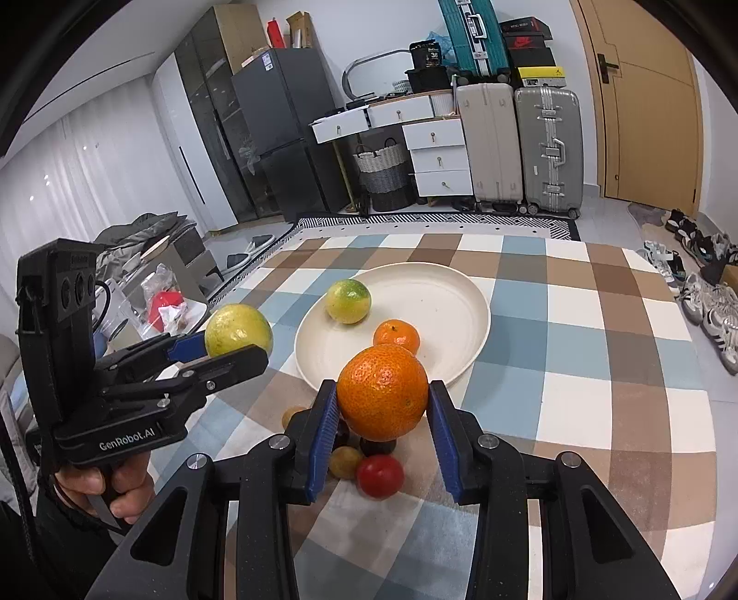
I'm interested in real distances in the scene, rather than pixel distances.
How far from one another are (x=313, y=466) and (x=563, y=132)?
6.821 ft

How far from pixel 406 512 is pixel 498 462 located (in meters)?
0.156

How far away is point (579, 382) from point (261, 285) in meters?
0.542

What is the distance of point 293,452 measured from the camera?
0.246ft

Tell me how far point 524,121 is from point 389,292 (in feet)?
5.940

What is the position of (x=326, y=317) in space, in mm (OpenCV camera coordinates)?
(-73, -2, 363)

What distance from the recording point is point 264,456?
0.226 ft

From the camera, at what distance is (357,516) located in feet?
0.603

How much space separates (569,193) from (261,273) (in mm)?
1875

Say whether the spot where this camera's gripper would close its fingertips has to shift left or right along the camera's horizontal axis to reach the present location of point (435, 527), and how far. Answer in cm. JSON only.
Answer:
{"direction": "right", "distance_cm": 3.8}

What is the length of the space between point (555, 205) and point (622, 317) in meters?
1.711

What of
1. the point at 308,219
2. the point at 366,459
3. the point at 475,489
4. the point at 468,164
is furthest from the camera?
the point at 308,219

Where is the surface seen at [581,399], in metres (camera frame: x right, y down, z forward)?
(0.180, 0.073, 0.202)

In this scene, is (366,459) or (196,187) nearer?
(366,459)

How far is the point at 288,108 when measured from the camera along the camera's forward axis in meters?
1.801

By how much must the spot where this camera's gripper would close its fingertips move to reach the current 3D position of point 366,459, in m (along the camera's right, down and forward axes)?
(-0.013, 0.069, 0.066)

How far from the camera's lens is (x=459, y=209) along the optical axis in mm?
1873

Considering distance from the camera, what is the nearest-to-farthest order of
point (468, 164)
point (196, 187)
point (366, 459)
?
1. point (366, 459)
2. point (468, 164)
3. point (196, 187)

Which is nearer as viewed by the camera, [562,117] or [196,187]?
[562,117]

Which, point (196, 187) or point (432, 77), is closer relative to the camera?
point (432, 77)

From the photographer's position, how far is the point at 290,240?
7.019 feet

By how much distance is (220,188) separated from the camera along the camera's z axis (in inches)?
115.53

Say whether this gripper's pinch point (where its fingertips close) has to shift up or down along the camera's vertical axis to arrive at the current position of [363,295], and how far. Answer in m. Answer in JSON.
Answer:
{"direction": "up", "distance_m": 0.065}

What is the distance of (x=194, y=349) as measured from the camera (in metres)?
0.200

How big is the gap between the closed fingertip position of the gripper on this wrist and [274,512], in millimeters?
84

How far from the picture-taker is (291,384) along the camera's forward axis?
311mm

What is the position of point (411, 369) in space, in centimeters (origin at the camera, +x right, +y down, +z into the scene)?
(1.2, 2.1, 11.8)
